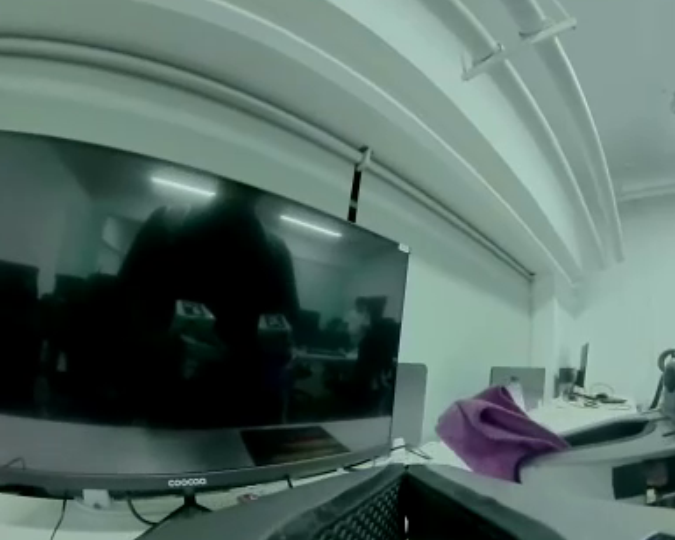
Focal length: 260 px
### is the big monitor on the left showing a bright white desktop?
No, its screen is dark.

### Pick the farther one: pixel [574, 470] or the cloth seen at [495, 428].
The cloth seen at [495, 428]

### camera to pixel [542, 363] longer than camera to pixel [304, 460]?
Yes

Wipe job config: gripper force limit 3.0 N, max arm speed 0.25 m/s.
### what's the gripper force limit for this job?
The gripper force limit is 3.0 N.

### From the camera's point of view, is pixel [560, 304] or pixel [304, 237] farther away?
Pixel [560, 304]

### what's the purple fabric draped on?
The edge of a light grey, tray-like object.

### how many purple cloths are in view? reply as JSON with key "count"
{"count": 1}

### i need the depth for pixel [460, 272]
Measure in millimeters.
1260 millimetres

